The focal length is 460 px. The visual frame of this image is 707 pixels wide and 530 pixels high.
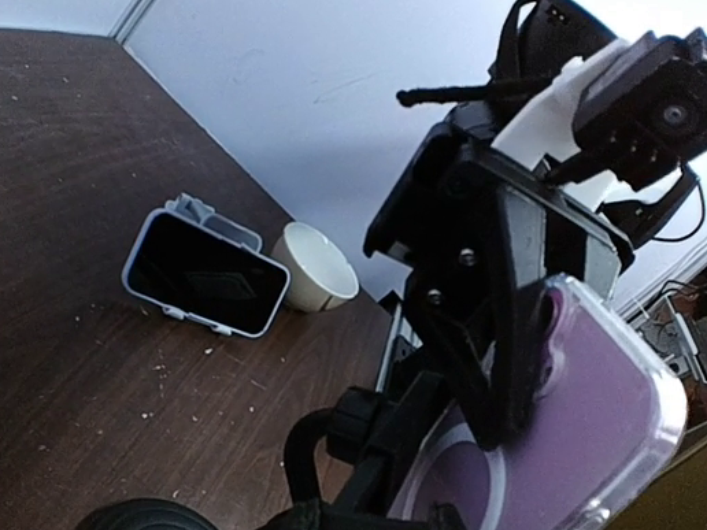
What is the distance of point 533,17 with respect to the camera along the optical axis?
19.0cm

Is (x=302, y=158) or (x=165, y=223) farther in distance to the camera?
(x=302, y=158)

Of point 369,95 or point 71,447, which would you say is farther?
point 369,95

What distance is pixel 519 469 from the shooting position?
4.10 inches

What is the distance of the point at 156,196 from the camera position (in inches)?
19.23

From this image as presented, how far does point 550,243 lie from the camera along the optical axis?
15.2cm

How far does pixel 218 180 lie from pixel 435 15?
0.416m

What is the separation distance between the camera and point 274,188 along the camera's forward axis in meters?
0.782

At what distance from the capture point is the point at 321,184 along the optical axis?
766mm

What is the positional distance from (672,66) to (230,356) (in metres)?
0.397

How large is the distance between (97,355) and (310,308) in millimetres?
275

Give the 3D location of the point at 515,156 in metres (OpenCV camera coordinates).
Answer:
(0.060, -0.041, 0.161)

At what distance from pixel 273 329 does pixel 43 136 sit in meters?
0.330

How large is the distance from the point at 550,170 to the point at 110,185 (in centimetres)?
43.2

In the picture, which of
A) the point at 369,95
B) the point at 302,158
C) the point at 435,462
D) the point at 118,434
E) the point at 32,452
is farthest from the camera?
the point at 302,158

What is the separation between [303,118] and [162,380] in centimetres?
52.6

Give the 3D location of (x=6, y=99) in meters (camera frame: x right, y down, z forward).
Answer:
(-0.376, -0.184, 0.382)

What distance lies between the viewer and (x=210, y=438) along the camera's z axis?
32.6cm

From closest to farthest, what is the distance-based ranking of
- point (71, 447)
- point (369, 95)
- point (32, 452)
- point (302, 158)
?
point (32, 452) < point (71, 447) < point (369, 95) < point (302, 158)

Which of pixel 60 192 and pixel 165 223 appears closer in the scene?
pixel 165 223

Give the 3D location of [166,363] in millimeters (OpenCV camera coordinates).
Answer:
(-152, 78, 346)

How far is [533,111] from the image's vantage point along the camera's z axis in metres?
0.150

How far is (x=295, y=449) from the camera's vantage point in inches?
6.20
